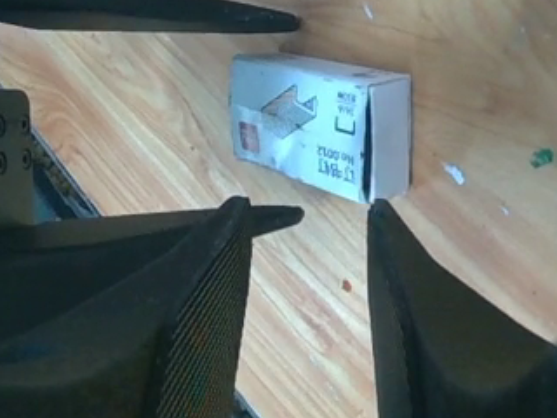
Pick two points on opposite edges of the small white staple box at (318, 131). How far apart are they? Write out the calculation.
Real size ≈ 3.2 cm
Edges: (310, 183), (330, 61)
Size in the image = √((330 - 310)² + (183 - 61)²) = 124 px
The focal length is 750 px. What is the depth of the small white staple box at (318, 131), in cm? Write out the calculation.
Distance from the camera = focal length × real size / size in the image = 750 × 3.2 / 124 = 19.4 cm
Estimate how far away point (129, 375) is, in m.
0.065
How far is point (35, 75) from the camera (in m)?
0.364
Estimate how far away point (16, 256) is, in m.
0.161
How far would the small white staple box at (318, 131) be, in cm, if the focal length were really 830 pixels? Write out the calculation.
Distance from the camera = focal length × real size / size in the image = 830 × 3.2 / 124 = 21.4 cm
